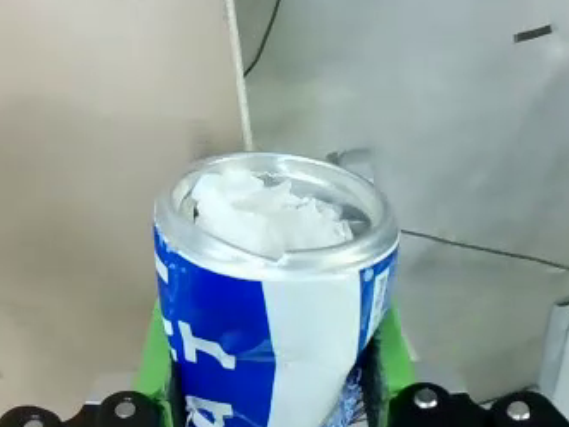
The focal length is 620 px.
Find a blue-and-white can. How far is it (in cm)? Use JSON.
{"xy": [269, 333], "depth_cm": 11.3}
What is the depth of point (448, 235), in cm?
124.1
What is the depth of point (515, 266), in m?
1.306
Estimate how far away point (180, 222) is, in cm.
11.9
